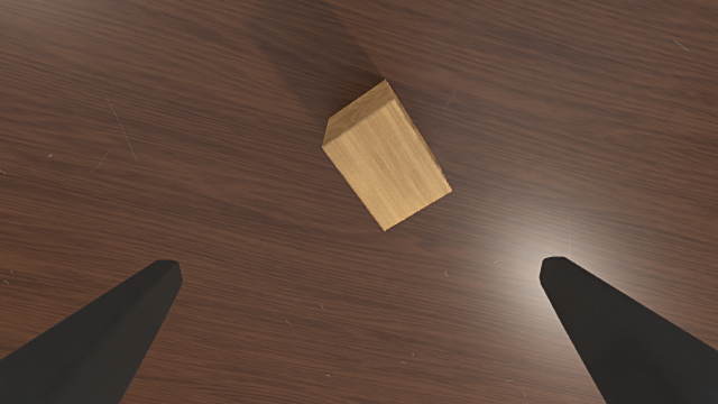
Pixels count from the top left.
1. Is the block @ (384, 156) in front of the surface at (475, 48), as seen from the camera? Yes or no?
Yes.
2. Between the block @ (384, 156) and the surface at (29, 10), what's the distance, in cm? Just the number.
20.0
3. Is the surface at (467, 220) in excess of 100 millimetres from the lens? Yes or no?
Yes.
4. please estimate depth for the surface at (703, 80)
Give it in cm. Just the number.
23.2
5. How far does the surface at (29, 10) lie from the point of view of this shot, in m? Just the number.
0.215
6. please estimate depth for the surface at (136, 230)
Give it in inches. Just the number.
10.6
